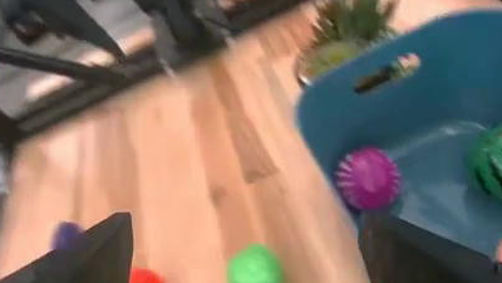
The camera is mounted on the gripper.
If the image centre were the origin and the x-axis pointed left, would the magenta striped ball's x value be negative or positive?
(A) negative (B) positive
A
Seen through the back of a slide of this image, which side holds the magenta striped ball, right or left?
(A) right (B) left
B
